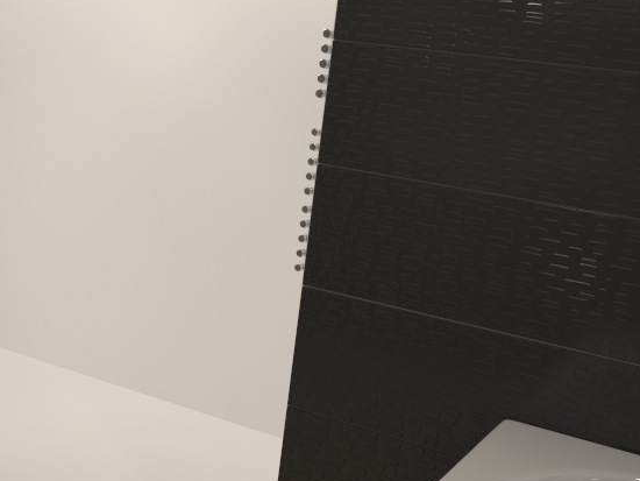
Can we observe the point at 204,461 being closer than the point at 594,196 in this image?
No

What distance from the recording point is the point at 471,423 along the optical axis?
2238mm

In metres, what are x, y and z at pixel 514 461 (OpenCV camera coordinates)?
(0.35, 0.40, 1.96)

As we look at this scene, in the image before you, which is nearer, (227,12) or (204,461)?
(204,461)

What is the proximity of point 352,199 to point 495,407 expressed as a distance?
20.6 inches

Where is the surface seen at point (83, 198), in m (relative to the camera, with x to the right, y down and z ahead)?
(-0.95, -0.16, 4.09)

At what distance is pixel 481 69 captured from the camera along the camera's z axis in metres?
2.14

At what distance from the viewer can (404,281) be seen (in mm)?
2266

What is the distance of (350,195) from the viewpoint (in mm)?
2298

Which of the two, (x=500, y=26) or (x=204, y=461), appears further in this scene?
(x=204, y=461)

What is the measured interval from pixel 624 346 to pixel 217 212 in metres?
2.02

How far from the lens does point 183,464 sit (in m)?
3.46

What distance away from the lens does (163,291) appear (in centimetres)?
397

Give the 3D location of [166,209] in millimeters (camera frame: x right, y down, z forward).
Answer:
(-585, -119, 3924)

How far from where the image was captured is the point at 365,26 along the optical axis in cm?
224

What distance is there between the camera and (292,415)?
242cm

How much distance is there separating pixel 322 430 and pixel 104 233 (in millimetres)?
1932

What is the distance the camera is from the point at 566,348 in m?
2.14

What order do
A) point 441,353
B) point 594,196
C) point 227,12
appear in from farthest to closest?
point 227,12, point 441,353, point 594,196

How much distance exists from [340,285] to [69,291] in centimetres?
212

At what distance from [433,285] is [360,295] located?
0.17 meters

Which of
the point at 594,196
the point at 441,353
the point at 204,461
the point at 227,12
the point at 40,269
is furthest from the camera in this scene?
the point at 40,269

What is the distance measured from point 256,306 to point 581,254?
187 cm
